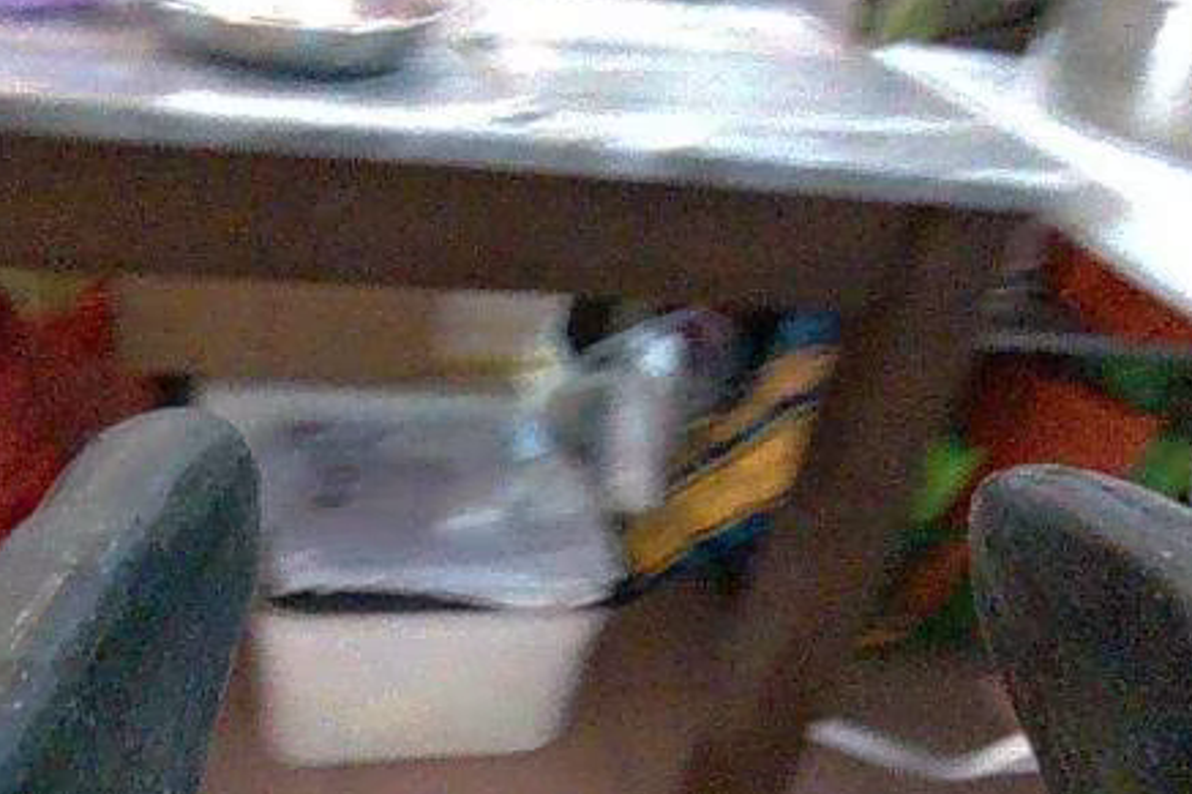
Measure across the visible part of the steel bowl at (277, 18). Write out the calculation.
Actual span ≈ 13.1 cm
Edges: (156, 16), (437, 22)
Span in the image = √((437 - 156)² + (22 - 16)²) = 281 px
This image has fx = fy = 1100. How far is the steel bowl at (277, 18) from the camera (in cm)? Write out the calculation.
Distance = focal length · actual span / span in the image = 1100 · 13.1 / 281 = 51.3 cm
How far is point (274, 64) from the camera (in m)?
0.52
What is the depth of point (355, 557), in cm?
94.0
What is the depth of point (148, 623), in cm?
7.3
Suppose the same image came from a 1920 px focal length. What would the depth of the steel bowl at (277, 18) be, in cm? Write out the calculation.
Distance = focal length · actual span / span in the image = 1920 · 13.1 / 281 = 89.5 cm
